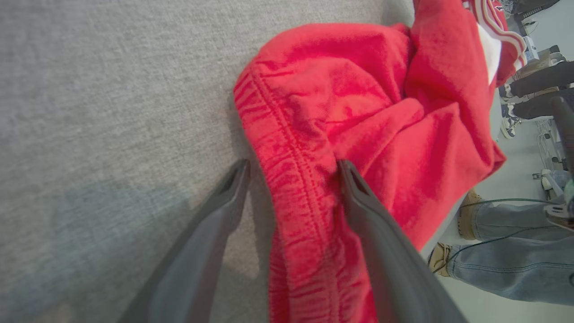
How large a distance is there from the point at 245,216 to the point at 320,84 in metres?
0.069

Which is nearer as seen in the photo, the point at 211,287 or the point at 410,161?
the point at 211,287

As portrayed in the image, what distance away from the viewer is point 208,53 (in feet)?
0.334

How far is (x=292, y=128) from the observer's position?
9.0 centimetres

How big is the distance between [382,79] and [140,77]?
0.126 metres

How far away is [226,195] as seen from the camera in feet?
0.271

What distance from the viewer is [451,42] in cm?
13.9

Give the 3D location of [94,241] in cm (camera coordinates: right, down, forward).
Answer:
(-6.7, 3.0, 7.3)

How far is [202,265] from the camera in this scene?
62mm

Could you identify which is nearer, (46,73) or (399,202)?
(46,73)

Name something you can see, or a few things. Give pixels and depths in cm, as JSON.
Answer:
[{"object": "elastic waistband", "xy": [292, 192], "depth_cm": 8.9}]

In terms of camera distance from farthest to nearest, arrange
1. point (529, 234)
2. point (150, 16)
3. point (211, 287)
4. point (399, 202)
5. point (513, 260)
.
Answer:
point (529, 234) > point (513, 260) > point (399, 202) > point (150, 16) > point (211, 287)

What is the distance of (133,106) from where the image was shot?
84mm

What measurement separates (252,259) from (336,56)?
0.112m

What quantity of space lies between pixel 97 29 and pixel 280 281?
129 millimetres

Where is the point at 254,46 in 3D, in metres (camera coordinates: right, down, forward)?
(-0.017, -0.058, 0.115)

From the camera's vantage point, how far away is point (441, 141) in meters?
0.121

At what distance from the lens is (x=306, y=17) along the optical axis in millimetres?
139
